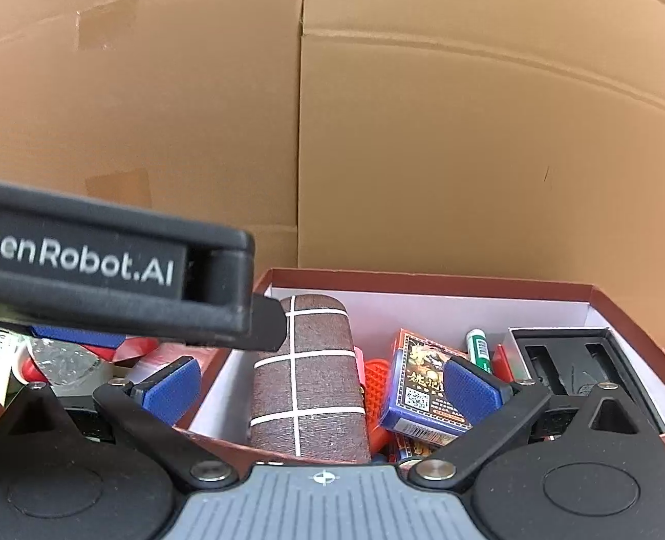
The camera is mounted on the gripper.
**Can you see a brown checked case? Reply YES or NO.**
YES.

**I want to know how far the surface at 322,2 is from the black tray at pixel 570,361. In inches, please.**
12.7 inches.

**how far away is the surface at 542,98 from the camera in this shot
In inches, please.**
10.5 inches.

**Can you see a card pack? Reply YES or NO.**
YES.

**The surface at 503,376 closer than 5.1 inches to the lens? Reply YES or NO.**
NO.

